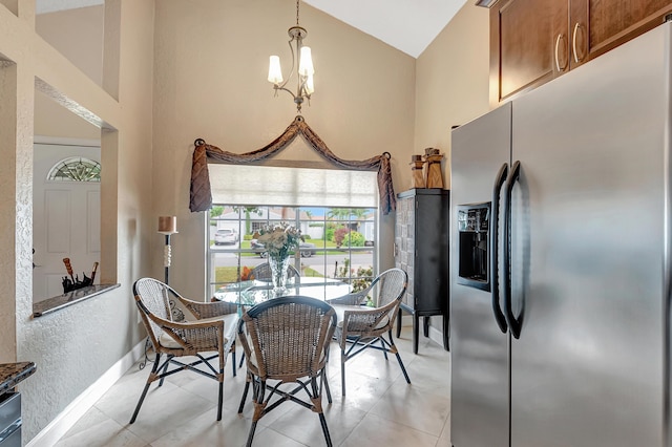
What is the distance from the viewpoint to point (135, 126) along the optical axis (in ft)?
10.6

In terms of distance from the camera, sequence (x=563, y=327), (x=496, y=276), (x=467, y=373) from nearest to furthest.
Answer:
(x=563, y=327)
(x=496, y=276)
(x=467, y=373)

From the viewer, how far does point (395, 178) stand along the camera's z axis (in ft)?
14.0

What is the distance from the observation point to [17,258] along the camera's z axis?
5.62 ft

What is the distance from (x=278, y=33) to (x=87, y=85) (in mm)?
2363

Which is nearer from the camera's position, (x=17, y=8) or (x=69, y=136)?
(x=17, y=8)

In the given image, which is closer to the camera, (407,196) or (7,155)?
(7,155)

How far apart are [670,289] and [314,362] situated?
5.61 feet

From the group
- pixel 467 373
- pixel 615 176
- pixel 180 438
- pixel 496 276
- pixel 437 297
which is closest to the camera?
pixel 615 176

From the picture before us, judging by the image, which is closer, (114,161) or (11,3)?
(11,3)

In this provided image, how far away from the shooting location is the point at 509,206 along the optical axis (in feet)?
4.36

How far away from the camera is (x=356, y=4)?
3666 millimetres

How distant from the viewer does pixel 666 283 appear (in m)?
0.85

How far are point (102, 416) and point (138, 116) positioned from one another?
2.65 metres

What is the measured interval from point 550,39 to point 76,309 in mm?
3252

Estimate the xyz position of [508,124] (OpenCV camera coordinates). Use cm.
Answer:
(75, -43, 142)

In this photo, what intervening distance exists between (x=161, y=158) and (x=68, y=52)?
4.94 feet

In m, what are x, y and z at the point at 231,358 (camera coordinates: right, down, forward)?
(-1.08, 1.40, 3.37)

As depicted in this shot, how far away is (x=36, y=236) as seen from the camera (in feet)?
12.1

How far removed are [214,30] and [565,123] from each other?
3.98 m

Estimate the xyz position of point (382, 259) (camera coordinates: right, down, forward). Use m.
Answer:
(0.61, 0.47, 4.24)

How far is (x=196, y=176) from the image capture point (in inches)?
144

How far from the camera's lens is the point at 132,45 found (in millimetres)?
3090
